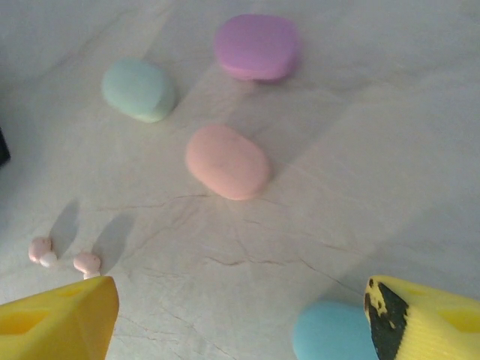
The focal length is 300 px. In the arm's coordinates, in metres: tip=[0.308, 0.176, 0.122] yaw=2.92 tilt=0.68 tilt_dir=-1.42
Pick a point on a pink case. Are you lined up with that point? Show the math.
Pink case: pixel (227, 161)
Where the gripper would land if lowered straight down: (286, 259)
Error right in the picture ≈ -0.033 m
Error up in the picture ≈ 0.063 m
Picture right, in the arm's axes = (cos(yaw), sin(yaw)) = (cos(2.92), sin(2.92)) = (-0.976, 0.220)
Picture up, in the arm's axes = (-sin(yaw), cos(yaw)) = (-0.220, -0.976)
Move = error right × picture right + error up × picture up = -0.033 × (-0.976, 0.220) + 0.063 × (-0.220, -0.976) = (0.018, -0.069) m
Goal = tip + move = (0.308, 0.176) + (0.018, -0.069) = (0.326, 0.107) m
Distance to move = √(0.018² + (-0.069)²) = 0.071 m
Lined up (within 0.02 m)? 0.071 ≥ 0.02, so no
